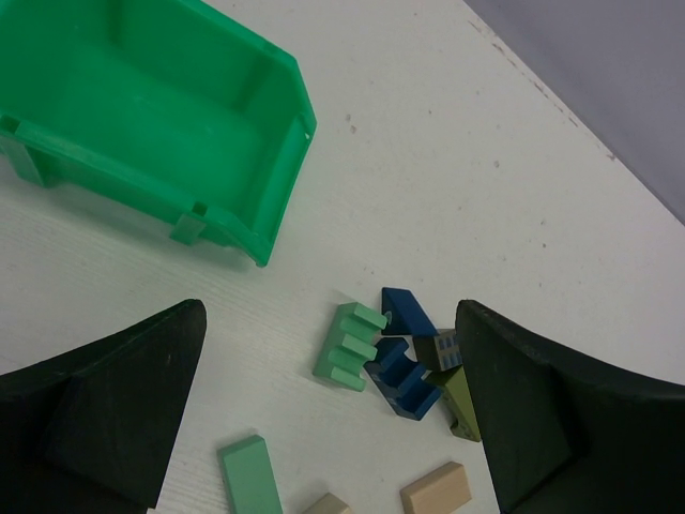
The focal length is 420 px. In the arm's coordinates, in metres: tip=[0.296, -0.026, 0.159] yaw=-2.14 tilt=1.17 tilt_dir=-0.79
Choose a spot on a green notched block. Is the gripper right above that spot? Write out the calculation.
Green notched block: pixel (348, 350)
Spot straight below the gripper: (225, 351)
Error right in the picture: about 0.084 m
Error up in the picture: about 0.003 m
Picture right, in the arm's axes = (cos(yaw), sin(yaw)) = (cos(-2.14), sin(-2.14)) = (-0.539, -0.842)
Picture up, in the arm's axes = (-sin(yaw), cos(yaw)) = (0.842, -0.539)
Move = error right * picture right + error up * picture up = 0.084 * (-0.539, -0.842) + 0.003 * (0.842, -0.539) = (-0.043, -0.072) m
New position = tip + move = (0.296, -0.026) + (-0.043, -0.072) = (0.253, -0.098) m
Length of the move = sqrt((-0.043)^2 + (-0.072)^2) = 0.084 m
Lined up (within 0.02 m)? 0.084 >= 0.02, so no
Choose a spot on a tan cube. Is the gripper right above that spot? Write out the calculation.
Tan cube: pixel (439, 493)
Spot straight below the gripper: (225, 351)
Error right in the picture: about 0.182 m
Error up in the picture: about -0.109 m
Picture right, in the arm's axes = (cos(yaw), sin(yaw)) = (cos(-2.14), sin(-2.14)) = (-0.539, -0.842)
Picture up, in the arm's axes = (-sin(yaw), cos(yaw)) = (0.842, -0.539)
Move = error right * picture right + error up * picture up = 0.182 * (-0.539, -0.842) + (-0.109) * (0.842, -0.539) = (-0.190, -0.094) m
New position = tip + move = (0.296, -0.026) + (-0.190, -0.094) = (0.106, -0.120) m
Length of the move = sqrt((-0.190)^2 + (-0.094)^2) = 0.212 m
Lined up (within 0.02 m)? 0.212 >= 0.02, so no
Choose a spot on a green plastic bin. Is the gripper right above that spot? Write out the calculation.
Green plastic bin: pixel (153, 104)
Spot straight below the gripper: (225, 351)
Error right in the picture: about -0.067 m
Error up in the picture: about 0.167 m
Picture right, in the arm's axes = (cos(yaw), sin(yaw)) = (cos(-2.14), sin(-2.14)) = (-0.539, -0.842)
Picture up, in the arm's axes = (-sin(yaw), cos(yaw)) = (0.842, -0.539)
Move = error right * picture right + error up * picture up = -0.067 * (-0.539, -0.842) + 0.167 * (0.842, -0.539) = (0.177, -0.034) m
New position = tip + move = (0.296, -0.026) + (0.177, -0.034) = (0.473, -0.060) m
Length of the move = sqrt(0.177^2 + (-0.034)^2) = 0.180 m
Lined up (within 0.02 m)? 0.180 >= 0.02, so no
